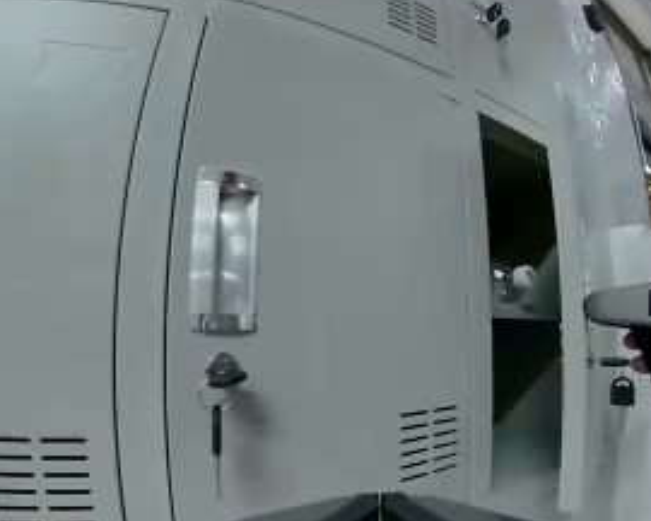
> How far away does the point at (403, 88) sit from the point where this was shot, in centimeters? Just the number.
34.9
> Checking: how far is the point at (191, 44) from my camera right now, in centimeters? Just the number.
27.2
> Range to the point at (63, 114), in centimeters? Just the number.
22.7
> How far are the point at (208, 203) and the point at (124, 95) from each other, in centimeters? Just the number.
10.7
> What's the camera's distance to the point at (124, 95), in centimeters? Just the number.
24.5
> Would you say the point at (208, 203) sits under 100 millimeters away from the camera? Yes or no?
no
